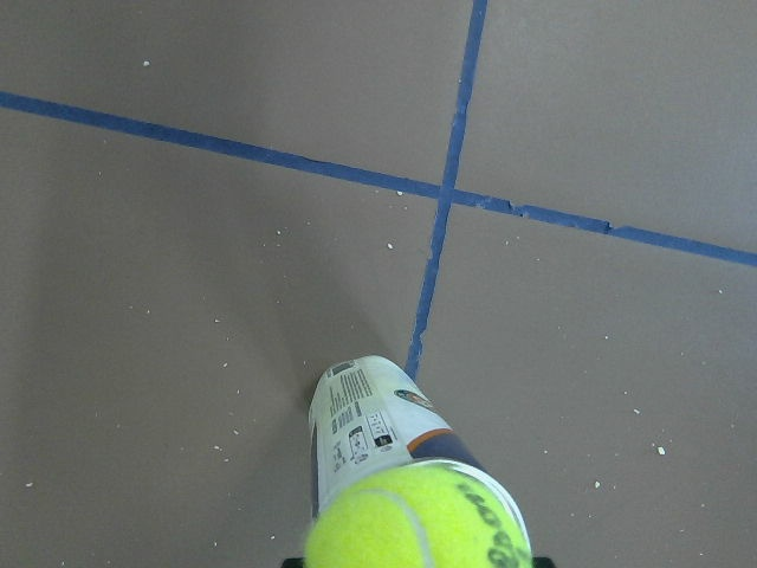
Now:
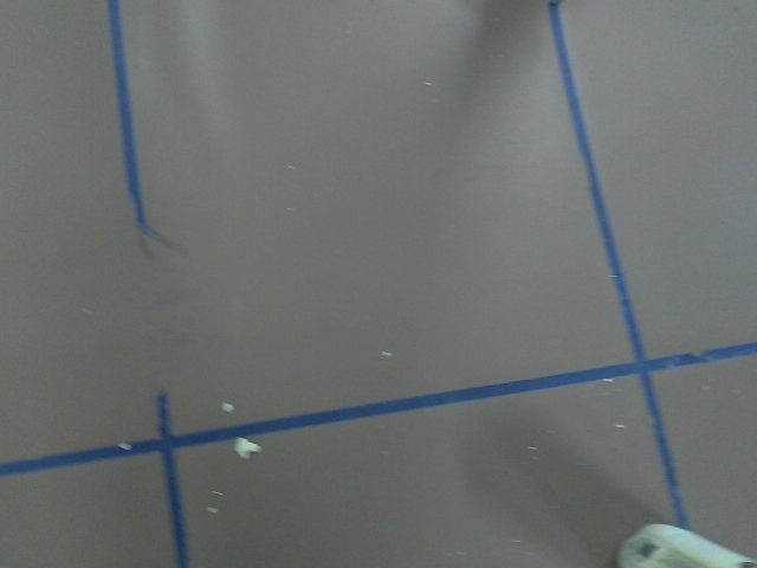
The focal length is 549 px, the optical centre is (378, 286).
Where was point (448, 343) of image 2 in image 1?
[226, 77]
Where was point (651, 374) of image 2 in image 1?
[452, 206]
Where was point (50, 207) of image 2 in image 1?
out of view
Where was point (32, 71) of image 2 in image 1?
out of view
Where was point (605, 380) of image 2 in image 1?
[397, 192]
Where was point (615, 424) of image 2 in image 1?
[387, 243]
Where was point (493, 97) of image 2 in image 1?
out of view
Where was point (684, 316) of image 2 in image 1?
[517, 157]
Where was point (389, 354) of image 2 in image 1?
[147, 63]
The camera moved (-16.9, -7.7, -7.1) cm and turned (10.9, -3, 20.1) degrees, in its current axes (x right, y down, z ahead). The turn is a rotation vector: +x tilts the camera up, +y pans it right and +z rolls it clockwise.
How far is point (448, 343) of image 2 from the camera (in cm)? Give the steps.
In image 1: (226, 77)
Lens distortion: small
Corrected for the turn = (226, 77) rotated by (-10.9, 3, -20.1) degrees = (221, 245)
Parallax in x = 221 − 448 = -227 px
Pixels from centre = 221 − 378 = -157 px
Depth = (focal length × move right − pixels from centre × move ahead) / parallax = (549 × (-16.9) − (-157) × (-7.1)) / (-227) = (-9278.1 − 1114.7) / (-227) = -10392.8 / (-227) = 45.8 cm
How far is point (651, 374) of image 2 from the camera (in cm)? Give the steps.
In image 1: (452, 206)
Lens distortion: small
Corrected for the turn = (452, 206) rotated by (-10.9, 3, -20.1) degrees = (466, 283)
Parallax in x = 466 − 651 = -185 px
Pixels from centre = 466 − 378 = 88 px
Depth = (focal length × move right − pixels from centre × move ahead) / parallax = (549 × (-16.9) − 88 × (-7.1)) / (-185) = (-9278.1 − (-624.8)) / (-185) = -8653.3 / (-185) = 46.8 cm
